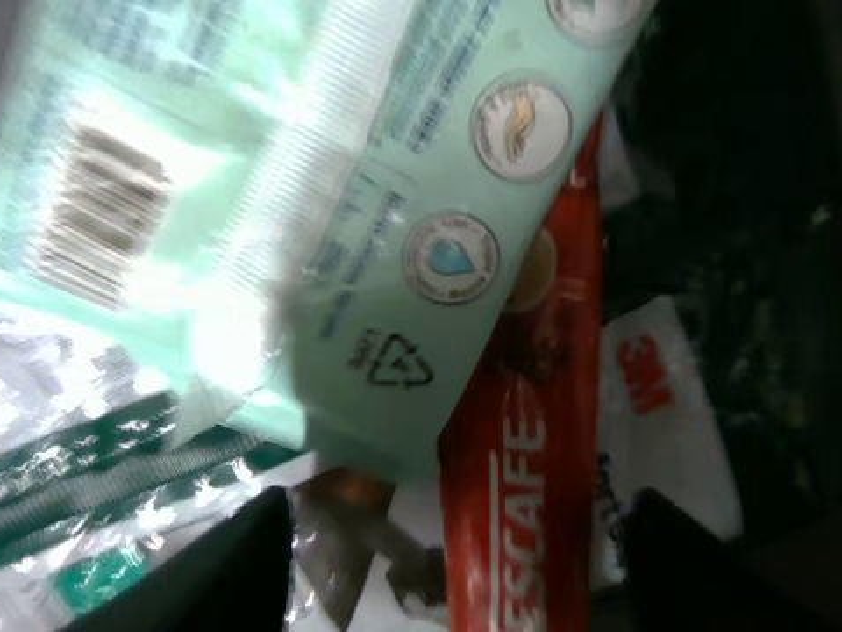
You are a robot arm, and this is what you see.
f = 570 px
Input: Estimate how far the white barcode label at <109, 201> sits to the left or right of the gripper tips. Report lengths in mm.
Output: 46 millimeters to the left.
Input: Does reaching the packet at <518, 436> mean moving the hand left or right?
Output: Easy: right.
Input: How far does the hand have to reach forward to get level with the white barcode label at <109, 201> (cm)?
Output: Approx. 0.5 centimeters.
